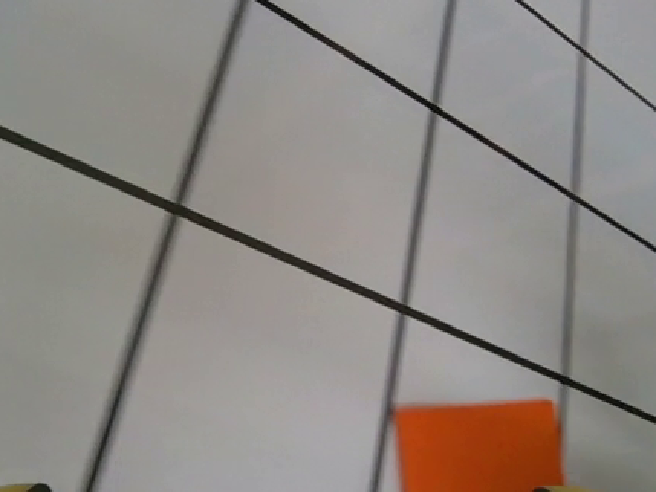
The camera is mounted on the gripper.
**Question:** Tell which is farther away: the spot at (x=115, y=84) or the spot at (x=329, y=71).
**Answer:** The spot at (x=329, y=71).

**Question:** Does the spot at (x=370, y=278) sit beyond the 40 cm mark from the camera?
**Answer:** Nope.

**Question:** dist the spot at (x=329, y=71) to the spot at (x=170, y=271)? Measure in centimeters.
**Answer:** 11.5 cm.

